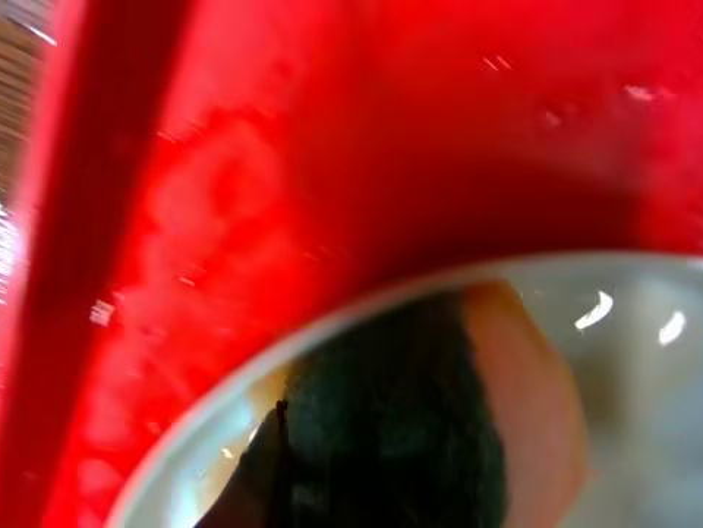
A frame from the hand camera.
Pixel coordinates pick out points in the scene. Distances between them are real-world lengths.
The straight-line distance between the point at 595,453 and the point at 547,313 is 4 centimeters.
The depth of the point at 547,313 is 11 centimeters.
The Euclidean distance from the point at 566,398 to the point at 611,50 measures 7 centimeters.
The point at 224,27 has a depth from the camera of 8 centimeters.
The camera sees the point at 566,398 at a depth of 11 centimeters.
